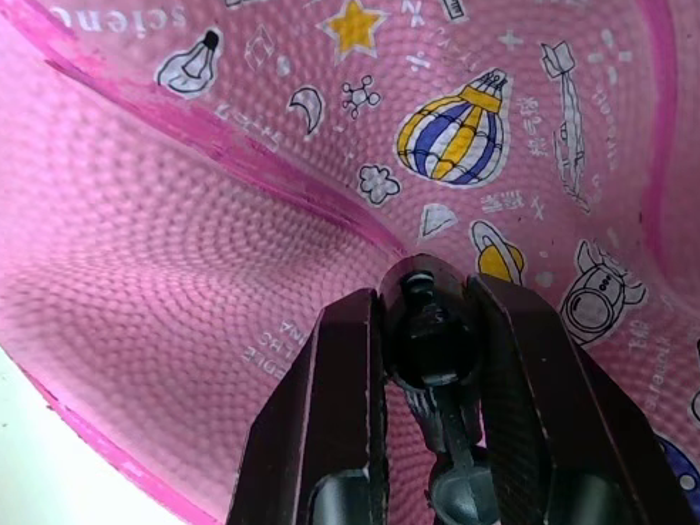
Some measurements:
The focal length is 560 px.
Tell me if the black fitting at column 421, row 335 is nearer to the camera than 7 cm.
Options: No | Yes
No
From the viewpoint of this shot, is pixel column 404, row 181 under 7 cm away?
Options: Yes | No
No
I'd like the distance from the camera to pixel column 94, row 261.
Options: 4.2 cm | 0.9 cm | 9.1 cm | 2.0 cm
9.1 cm
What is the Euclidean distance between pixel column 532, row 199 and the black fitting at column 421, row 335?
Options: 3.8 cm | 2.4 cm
3.8 cm
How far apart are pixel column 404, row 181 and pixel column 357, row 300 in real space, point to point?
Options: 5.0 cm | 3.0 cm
3.0 cm
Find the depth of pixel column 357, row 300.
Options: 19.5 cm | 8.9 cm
8.9 cm
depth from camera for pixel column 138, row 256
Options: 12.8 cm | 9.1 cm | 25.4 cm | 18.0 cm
9.1 cm
